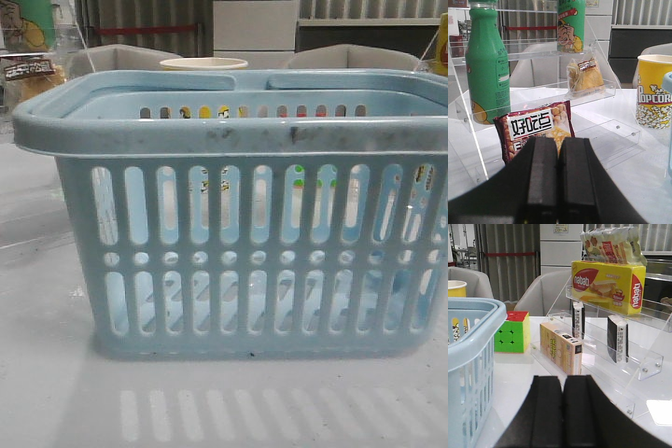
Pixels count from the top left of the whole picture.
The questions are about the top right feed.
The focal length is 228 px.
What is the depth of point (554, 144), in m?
0.11
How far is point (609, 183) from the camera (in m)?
0.08
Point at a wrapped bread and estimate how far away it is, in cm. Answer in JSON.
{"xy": [586, 77], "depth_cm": 49.0}
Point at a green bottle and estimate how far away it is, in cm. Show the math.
Position in the image: (487, 65)
Edge pixels: (466, 63), (507, 59)
Size in the image = sqrt((507 - 466)^2 + (63 - 59)^2) = 41 px
True size: about 6.3 cm
Distance from the camera = focal length * true size / size in the image = 228 * 6.3 / 41 = 35.0 cm
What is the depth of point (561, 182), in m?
0.08
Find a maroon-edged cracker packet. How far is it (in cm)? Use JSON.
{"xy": [535, 129], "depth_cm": 36.8}
